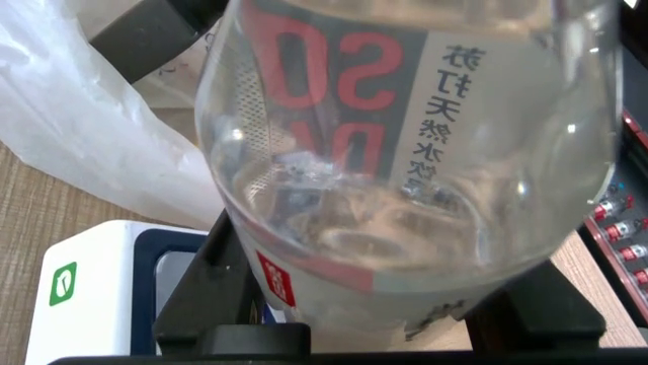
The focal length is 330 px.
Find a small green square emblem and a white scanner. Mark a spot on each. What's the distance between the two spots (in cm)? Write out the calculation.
Small green square emblem: at (62, 282), depth ≈ 15.0 cm
White scanner: at (101, 303), depth ≈ 13.6 cm
Difference across the image ≈ 2.8 cm
Depth difference = 15.0 − 13.6 = 1.4 cm
Total distance = √(difference across the image² + depth difference²) = √(2.8² + 1.4²) = 3.1 cm
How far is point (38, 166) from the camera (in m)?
0.181
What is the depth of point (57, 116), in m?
0.156
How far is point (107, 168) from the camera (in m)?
0.176
